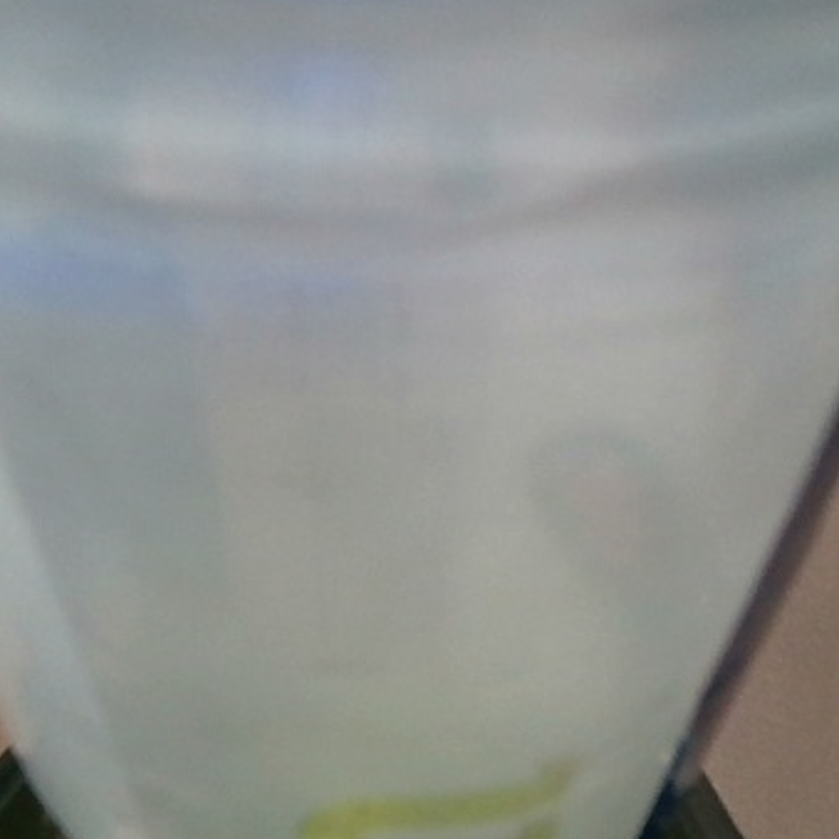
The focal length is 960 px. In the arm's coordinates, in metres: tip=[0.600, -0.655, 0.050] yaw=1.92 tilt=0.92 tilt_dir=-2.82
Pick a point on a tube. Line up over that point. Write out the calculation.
Tube: at (431, 444)
Spot straight below the gripper: (353, 791)
Gap right in the image ≈ 0.011 m
Gap up in the image ≈ 0.026 m
Image right, in the arm's axes = (cos(yaw), sin(yaw)) = (cos(1.92), sin(1.92)) = (-0.342, 0.940)
Image up, in the arm's axes = (-sin(yaw), cos(yaw)) = (-0.940, -0.342)
Move = gap right · image right + gap up · image up = 0.011 · (-0.342, 0.940) + 0.026 · (-0.940, -0.342) = (-0.028, 0.001) m
New position = tip + move = (0.600, -0.655) + (-0.028, 0.001) = (0.572, -0.654) m
Distance to move = √((-0.028)² + 0.001²) = 0.028 m
Lined up before moving (within 0.02 m)? 0.028 ≥ 0.02, so no
